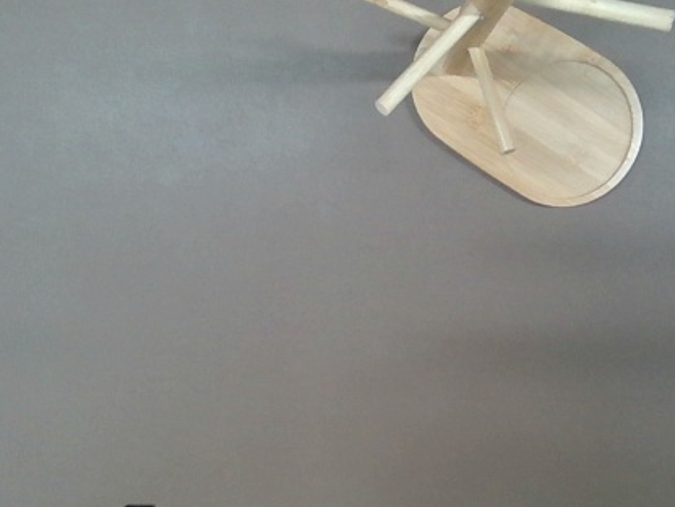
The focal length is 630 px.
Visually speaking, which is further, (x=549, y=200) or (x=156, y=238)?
(x=156, y=238)

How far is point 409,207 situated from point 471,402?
0.663ft

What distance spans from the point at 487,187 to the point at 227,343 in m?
0.291

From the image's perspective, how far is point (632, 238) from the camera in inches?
22.64

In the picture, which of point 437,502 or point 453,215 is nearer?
point 453,215

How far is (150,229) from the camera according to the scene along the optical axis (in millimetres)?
614

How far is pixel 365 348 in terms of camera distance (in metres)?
0.611

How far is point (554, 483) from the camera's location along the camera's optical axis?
61.3cm

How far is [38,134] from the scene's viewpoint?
611mm

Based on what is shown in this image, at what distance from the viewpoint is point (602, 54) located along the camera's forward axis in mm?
557

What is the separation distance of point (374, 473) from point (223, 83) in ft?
1.324

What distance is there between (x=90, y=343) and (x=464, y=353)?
0.370 meters

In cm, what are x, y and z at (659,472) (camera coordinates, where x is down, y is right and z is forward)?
(22.2, 32.9, 60.1)

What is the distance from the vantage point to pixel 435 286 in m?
0.597

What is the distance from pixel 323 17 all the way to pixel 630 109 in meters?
0.284

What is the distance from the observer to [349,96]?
581mm

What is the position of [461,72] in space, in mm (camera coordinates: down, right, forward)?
(-157, 109, 557)

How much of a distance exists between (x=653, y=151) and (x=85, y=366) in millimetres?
583

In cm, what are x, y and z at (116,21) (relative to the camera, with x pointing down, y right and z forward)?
(-20.4, -19.5, 59.1)

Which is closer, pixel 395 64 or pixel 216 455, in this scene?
pixel 395 64

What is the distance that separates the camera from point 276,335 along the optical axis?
61.7cm
